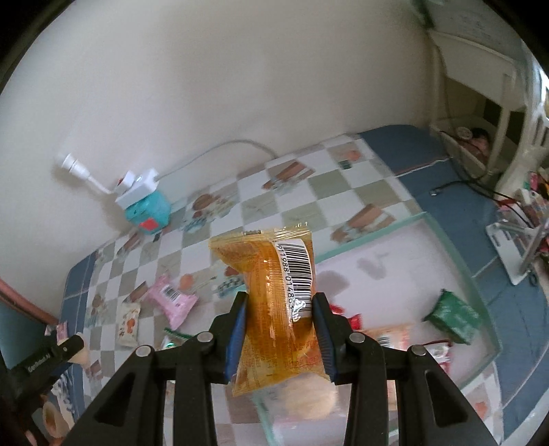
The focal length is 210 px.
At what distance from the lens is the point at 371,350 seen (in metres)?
0.07

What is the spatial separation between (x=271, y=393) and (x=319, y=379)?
50 mm

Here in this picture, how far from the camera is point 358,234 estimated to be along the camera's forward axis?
0.952 ft

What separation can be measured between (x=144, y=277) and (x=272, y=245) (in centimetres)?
37.1

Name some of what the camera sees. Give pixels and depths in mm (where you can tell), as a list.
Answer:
- green packet (453,317)
- orange snack packet (274,295): 109 mm
- glass tray (456,260)

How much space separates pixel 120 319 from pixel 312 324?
0.40 m

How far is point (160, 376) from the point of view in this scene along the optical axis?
0.06 metres

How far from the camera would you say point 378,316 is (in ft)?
0.73

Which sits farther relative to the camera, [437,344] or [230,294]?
[230,294]

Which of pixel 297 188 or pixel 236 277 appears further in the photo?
pixel 297 188

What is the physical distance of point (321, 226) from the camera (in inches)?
12.44

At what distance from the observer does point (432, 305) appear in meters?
0.20

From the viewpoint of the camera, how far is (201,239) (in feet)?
1.23

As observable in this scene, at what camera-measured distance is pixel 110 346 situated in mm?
298

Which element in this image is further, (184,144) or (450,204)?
(184,144)

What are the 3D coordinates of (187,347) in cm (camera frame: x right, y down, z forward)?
(-3.5, 4.0, 6.8)

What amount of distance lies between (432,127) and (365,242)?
0.43 meters

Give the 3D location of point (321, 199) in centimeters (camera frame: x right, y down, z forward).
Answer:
(7.3, -7.1, 34.5)
